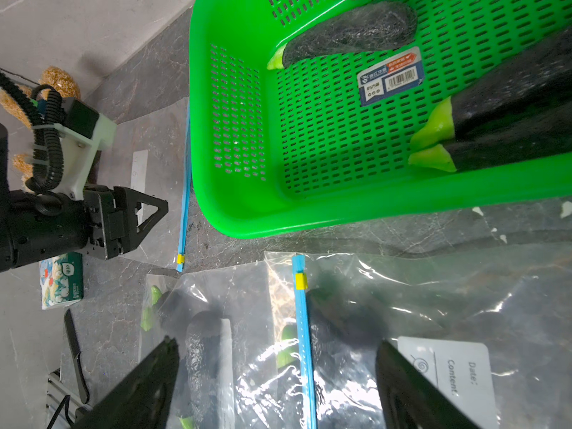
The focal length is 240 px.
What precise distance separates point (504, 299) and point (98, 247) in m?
0.35

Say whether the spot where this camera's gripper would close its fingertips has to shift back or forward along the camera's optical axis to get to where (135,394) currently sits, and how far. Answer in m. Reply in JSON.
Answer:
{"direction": "back", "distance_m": 0.035}

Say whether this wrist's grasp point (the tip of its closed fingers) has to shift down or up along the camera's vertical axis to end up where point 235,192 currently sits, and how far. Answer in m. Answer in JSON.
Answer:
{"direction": "up", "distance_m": 0.071}

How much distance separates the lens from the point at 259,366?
0.917 ft

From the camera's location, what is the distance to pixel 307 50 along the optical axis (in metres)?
0.25

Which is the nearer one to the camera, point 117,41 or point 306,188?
point 306,188

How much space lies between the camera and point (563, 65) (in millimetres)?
152

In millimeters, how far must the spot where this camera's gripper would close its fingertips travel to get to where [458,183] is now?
118

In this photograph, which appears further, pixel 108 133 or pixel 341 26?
pixel 108 133

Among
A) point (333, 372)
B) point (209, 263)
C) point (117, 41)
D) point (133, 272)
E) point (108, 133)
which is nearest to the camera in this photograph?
point (333, 372)

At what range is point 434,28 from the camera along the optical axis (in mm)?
217

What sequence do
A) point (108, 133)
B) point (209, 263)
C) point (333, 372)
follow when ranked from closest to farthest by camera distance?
point (333, 372), point (108, 133), point (209, 263)

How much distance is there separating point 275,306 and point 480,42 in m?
0.29

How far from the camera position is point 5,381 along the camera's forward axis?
1.848 feet

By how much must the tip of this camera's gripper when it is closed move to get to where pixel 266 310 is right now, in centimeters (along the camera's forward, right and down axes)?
(19.0, -2.2, 5.6)

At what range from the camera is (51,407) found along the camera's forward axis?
60.0 centimetres

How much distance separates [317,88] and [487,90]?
0.502 ft

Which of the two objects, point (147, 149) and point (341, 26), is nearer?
point (341, 26)

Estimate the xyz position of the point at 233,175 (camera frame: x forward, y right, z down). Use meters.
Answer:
(0.244, -0.054, -0.037)

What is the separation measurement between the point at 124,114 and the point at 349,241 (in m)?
0.56

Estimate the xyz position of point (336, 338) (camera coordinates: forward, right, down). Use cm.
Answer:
(21.7, 4.4, 10.4)

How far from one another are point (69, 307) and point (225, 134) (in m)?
0.67

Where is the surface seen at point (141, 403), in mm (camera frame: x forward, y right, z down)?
(61, -38, 46)

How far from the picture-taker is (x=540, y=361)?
0.17 metres

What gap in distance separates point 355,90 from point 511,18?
0.393ft

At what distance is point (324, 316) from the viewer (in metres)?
0.23

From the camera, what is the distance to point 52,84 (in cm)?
47.7
